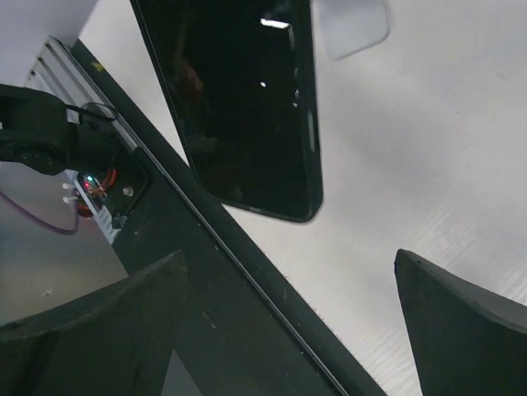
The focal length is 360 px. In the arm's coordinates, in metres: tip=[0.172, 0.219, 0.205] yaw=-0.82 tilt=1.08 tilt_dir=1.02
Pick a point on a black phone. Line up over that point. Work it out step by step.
Black phone: pixel (232, 54)
Spot straight below the gripper: (393, 260)
Gap right in the image ≈ -0.009 m
Gap up in the image ≈ 0.077 m
Image right, in the arm's axes = (cos(yaw), sin(yaw)) = (cos(-0.82), sin(-0.82)) = (0.682, -0.731)
Image up, in the arm's axes = (-sin(yaw), cos(yaw)) = (0.731, 0.682)
Move = gap right × image right + gap up × image up = -0.009 × (0.682, -0.731) + 0.077 × (0.731, 0.682) = (0.050, 0.059) m
Target = tip + move = (0.172, 0.219) + (0.050, 0.059) = (0.222, 0.278) m
Distance to move = √(0.050² + 0.059²) = 0.077 m
Lined up already (within 0.02 m)? 0.077 ≥ 0.02, so no
